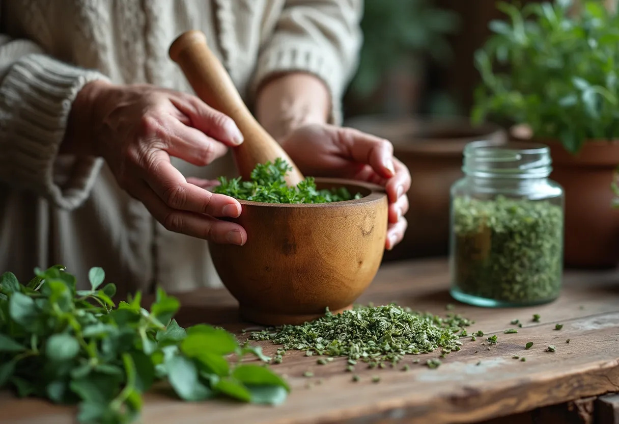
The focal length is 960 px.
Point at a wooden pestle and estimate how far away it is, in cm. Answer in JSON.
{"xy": [227, 103], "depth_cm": 75.4}
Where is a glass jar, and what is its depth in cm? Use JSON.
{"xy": [506, 227], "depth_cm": 76.2}
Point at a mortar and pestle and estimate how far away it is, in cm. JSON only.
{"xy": [285, 234], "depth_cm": 66.6}
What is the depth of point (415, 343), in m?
0.668
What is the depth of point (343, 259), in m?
0.683
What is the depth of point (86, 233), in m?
0.903
